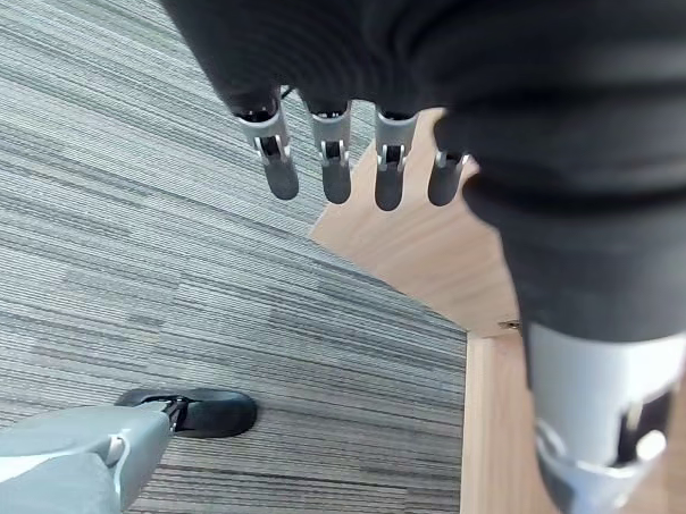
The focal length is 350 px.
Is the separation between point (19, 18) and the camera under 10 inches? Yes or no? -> no
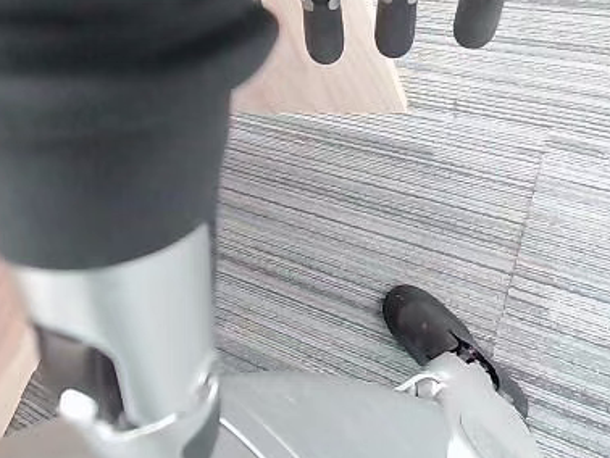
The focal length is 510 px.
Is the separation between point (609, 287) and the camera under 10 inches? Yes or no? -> no
